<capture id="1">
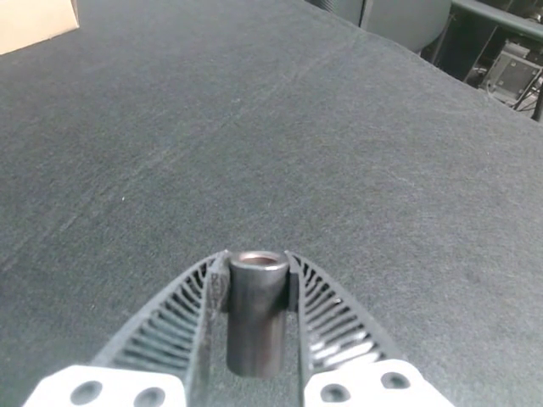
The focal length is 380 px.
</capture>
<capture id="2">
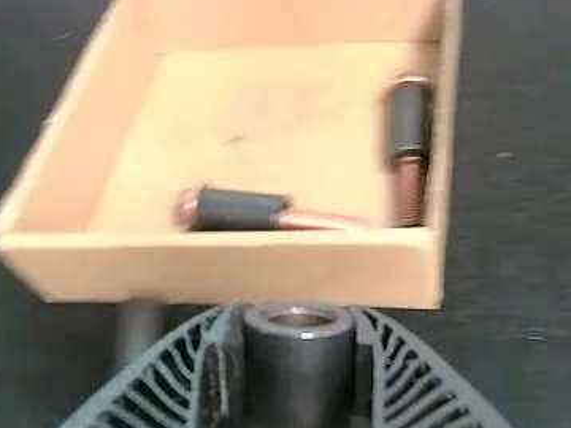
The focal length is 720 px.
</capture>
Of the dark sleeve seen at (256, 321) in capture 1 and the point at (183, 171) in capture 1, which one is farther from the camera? The point at (183, 171) in capture 1 is the more distant one.
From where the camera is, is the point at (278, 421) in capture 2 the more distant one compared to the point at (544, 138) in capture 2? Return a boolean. False
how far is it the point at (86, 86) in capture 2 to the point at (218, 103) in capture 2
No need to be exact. That's roughly 6 cm.
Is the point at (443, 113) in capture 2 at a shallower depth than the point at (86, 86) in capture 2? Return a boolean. True
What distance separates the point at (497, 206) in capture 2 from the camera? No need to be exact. Its depth is about 27 cm.
